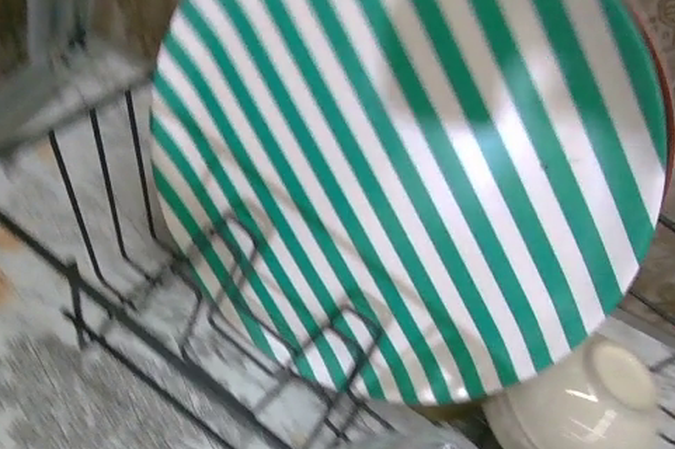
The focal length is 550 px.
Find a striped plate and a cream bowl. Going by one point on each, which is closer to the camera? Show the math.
Striped plate: at (423, 163), depth ≈ 25.2 cm
Cream bowl: at (577, 416), depth ≈ 31.6 cm
Compare the depths: 25.2 < 31.6
Answer: striped plate
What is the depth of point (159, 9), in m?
0.47
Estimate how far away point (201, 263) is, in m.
0.34
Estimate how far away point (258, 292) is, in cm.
33.5
